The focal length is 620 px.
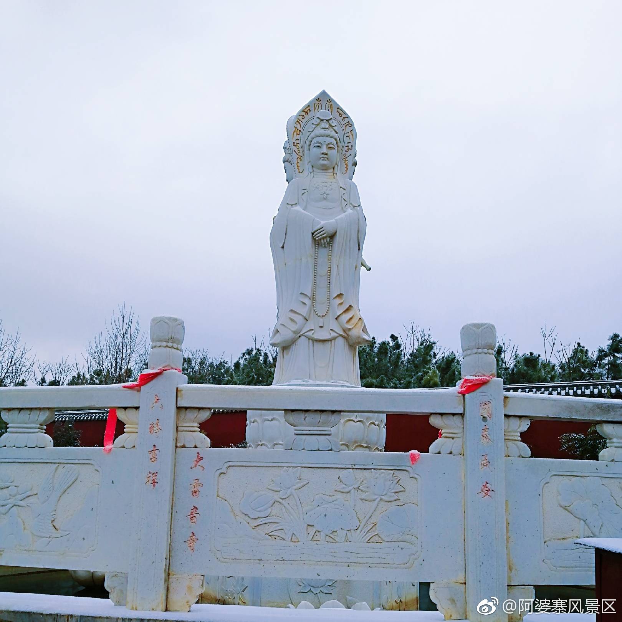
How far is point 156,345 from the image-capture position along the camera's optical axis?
3451 millimetres

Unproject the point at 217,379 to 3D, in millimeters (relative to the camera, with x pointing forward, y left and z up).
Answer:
(18609, 2803, -2046)

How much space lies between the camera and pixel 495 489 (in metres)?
3.22

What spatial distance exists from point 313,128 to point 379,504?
3.56 metres

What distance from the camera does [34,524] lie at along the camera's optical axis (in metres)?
3.39

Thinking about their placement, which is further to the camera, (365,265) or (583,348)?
(583,348)

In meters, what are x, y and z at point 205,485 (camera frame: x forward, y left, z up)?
(3.32, 0.56, -0.93)

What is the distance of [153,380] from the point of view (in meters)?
3.39

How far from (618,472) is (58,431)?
10.4m

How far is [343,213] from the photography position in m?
5.42

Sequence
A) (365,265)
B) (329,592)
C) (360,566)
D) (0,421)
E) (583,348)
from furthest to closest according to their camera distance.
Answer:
(583,348)
(0,421)
(365,265)
(329,592)
(360,566)

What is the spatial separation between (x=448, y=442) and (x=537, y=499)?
55cm

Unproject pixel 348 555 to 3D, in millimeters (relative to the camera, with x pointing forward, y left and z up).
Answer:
(3201, -190, -1255)

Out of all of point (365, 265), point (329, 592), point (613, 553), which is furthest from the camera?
point (365, 265)

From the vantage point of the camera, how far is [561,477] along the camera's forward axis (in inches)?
132

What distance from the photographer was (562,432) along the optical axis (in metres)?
9.53

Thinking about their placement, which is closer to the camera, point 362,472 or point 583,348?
point 362,472

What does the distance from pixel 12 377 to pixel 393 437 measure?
1343 cm

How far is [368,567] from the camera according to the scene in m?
3.18

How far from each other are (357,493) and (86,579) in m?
3.73

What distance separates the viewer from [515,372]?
42.5 ft

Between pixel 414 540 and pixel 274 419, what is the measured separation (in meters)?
1.93

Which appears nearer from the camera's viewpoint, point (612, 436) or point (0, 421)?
point (612, 436)
